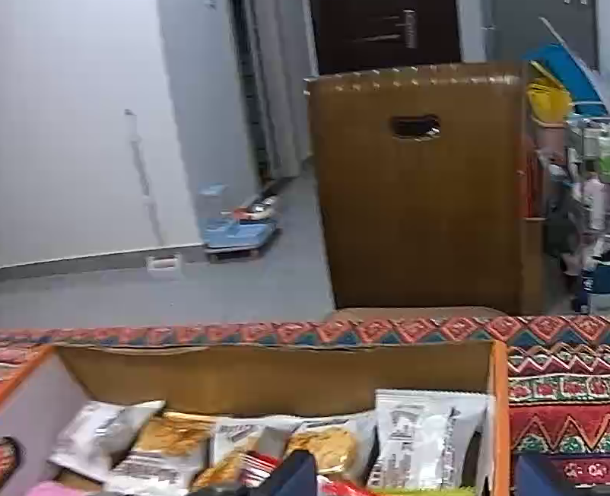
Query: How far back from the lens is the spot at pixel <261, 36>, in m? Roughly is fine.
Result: About 3.8 m.
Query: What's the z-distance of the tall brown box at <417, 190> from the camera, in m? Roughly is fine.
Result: About 1.0 m.
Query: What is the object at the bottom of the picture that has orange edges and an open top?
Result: It is an open cardboard box.
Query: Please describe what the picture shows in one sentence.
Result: The picture shows an open box of packaged snacks on a patterned red cloth, with a brown studded chair back, a white wall and a dark door in the room beyond.
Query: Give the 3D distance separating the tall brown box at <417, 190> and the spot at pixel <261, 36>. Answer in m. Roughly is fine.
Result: About 3.2 m.
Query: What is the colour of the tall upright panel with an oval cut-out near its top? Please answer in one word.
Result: Brown
